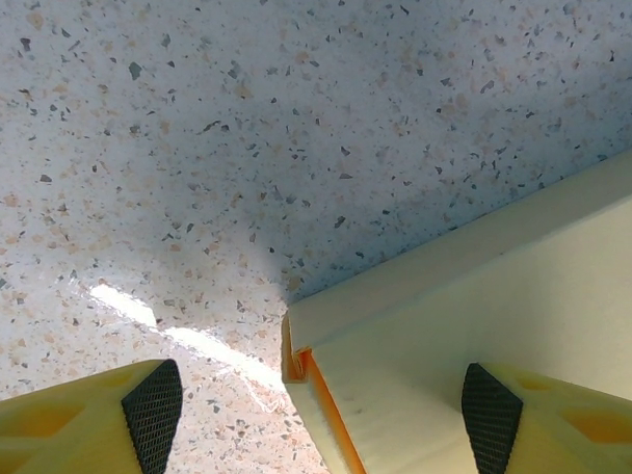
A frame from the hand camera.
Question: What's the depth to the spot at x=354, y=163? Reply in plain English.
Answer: Its depth is about 125mm.

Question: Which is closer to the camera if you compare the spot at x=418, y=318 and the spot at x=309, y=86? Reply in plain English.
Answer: The spot at x=418, y=318 is closer to the camera.

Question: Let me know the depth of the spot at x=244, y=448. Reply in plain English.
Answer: The camera is 141mm from the spot at x=244, y=448.

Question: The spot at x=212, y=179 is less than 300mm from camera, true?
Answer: Yes.

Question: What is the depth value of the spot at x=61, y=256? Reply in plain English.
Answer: Somewhere near 119mm.

